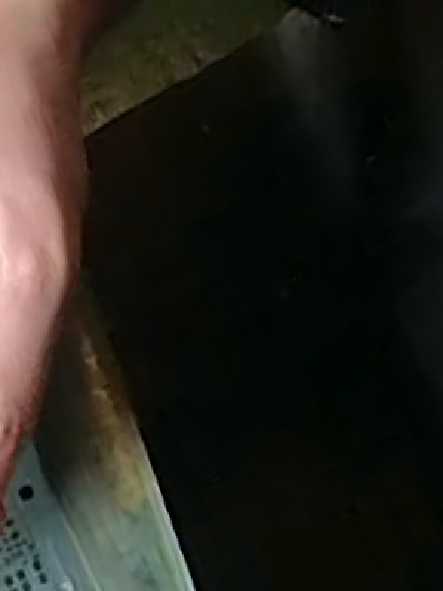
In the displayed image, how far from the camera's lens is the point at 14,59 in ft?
0.660

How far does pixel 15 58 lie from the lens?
201 millimetres

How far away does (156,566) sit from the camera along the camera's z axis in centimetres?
22.8

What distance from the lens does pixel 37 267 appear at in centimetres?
18.7

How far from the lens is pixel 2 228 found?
0.186m

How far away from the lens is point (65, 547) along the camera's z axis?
223mm

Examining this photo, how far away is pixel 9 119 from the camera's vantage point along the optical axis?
0.638ft

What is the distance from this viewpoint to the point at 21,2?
0.688 feet
